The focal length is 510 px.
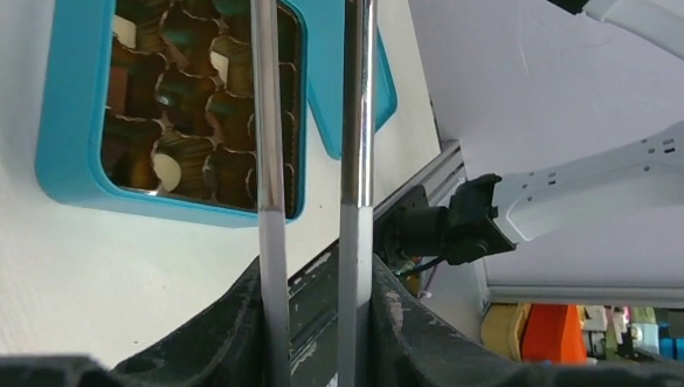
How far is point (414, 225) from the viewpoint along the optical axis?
628 mm

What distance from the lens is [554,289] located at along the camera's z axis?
919mm

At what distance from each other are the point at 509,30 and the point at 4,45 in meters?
0.72

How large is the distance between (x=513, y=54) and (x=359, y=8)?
779 millimetres

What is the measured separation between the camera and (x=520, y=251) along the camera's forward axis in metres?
0.93

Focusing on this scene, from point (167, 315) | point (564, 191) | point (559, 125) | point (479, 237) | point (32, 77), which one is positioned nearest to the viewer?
point (32, 77)

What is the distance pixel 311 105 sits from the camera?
524mm

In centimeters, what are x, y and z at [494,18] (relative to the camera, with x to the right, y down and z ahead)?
(24.0, -27.8, 80.6)

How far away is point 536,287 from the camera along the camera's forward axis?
37.04 inches

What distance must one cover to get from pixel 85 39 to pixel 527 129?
72.8cm

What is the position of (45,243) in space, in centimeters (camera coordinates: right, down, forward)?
(-17.2, 2.9, 28.4)

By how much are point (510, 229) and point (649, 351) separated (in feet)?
3.63

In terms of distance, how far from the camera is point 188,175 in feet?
1.11

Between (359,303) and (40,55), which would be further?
(40,55)

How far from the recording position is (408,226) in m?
0.63

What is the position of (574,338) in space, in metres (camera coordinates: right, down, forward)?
(0.434, 0.271, 0.955)

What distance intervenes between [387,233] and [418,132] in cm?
19.7

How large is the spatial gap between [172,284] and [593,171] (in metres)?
0.40

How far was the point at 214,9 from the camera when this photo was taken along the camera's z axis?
0.36 m

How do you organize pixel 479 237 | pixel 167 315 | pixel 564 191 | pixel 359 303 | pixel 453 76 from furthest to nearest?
pixel 453 76 → pixel 479 237 → pixel 564 191 → pixel 167 315 → pixel 359 303

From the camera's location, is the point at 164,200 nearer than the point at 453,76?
Yes

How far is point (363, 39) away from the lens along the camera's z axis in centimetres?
10.5

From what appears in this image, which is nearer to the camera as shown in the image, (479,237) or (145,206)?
(145,206)
